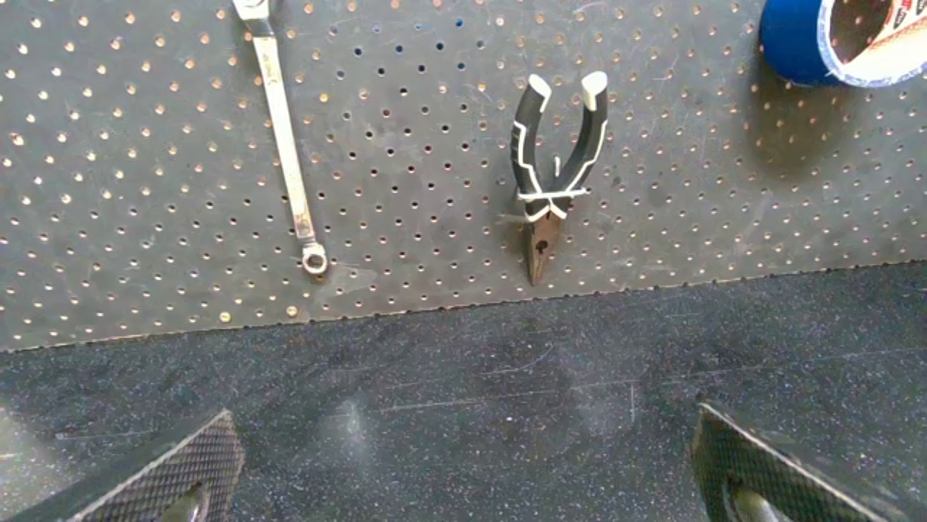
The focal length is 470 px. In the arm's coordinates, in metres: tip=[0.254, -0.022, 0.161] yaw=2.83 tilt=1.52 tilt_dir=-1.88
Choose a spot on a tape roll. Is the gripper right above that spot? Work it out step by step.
Tape roll: pixel (849, 35)
Where the gripper would land: below the image
Offset right in the image ≈ 0.244 m
Offset up in the image ≈ 0.295 m
Image right, in the arm's axes = (cos(yaw), sin(yaw)) = (cos(2.83), sin(2.83)) = (-0.952, 0.307)
Image up, in the arm's axes = (-sin(yaw), cos(yaw)) = (-0.307, -0.952)
Move = offset right × image right + offset up × image up = 0.244 × (-0.952, 0.307) + 0.295 × (-0.307, -0.952) = (-0.323, -0.206) m
Goal = tip + move = (0.254, -0.022) + (-0.323, -0.206) = (-0.069, -0.228) m
Length of the move = √((-0.323)² + (-0.206)²) = 0.383 m
Lined up (within 0.02 m)? 0.383 ≥ 0.02, so no
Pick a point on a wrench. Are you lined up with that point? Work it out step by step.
Wrench: pixel (283, 131)
Where the gripper would land: below the image
Offset right in the image ≈ -0.128 m
Offset up in the image ≈ 0.233 m
Image right, in the arm's axes = (cos(yaw), sin(yaw)) = (cos(2.83), sin(2.83)) = (-0.952, 0.307)
Image up, in the arm's axes = (-sin(yaw), cos(yaw)) = (-0.307, -0.952)
Move = offset right × image right + offset up × image up = -0.128 × (-0.952, 0.307) + 0.233 × (-0.307, -0.952) = (0.050, -0.261) m
Goal = tip + move = (0.254, -0.022) + (0.050, -0.261) = (0.304, -0.283) m
Length of the move = √(0.050² + (-0.261)²) = 0.266 m
Lined up (within 0.02 m)? 0.266 ≥ 0.02, so no
